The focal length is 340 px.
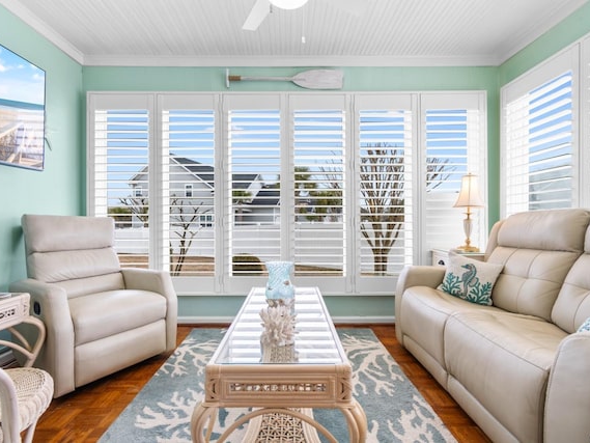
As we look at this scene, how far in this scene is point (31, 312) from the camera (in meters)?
2.07

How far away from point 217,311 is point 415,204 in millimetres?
2260

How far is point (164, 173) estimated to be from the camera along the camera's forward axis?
335 cm

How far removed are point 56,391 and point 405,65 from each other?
12.7ft

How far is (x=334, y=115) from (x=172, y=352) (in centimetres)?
260

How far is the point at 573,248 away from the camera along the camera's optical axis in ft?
6.76

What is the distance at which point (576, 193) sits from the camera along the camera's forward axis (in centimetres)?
250

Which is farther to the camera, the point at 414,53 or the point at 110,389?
the point at 414,53

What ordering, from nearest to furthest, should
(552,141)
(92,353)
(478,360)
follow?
(478,360)
(92,353)
(552,141)

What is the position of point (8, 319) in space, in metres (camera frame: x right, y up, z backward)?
(-1.43, -0.49, -1.66)

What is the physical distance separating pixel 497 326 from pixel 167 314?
7.16 ft

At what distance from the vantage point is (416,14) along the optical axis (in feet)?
8.98

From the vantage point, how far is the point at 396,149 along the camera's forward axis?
3391mm

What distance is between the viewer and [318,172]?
133 inches

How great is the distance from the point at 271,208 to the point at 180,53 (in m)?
1.78

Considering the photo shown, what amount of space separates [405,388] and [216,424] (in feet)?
3.80

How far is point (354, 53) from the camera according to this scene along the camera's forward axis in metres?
3.39

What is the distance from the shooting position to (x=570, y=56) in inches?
100

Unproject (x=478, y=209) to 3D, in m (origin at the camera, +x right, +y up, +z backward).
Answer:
(1.81, 0.12, -3.41)

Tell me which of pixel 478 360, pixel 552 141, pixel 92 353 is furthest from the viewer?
pixel 552 141

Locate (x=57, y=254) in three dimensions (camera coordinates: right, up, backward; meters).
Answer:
(-1.78, -0.25, -2.49)

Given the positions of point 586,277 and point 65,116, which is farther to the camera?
point 65,116

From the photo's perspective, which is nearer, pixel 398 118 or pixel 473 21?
pixel 473 21
